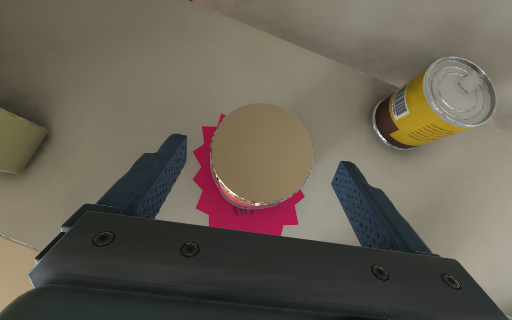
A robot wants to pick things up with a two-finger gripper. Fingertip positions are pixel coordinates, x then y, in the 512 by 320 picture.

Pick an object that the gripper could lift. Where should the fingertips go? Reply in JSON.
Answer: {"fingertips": [[208, 133], [308, 189]]}

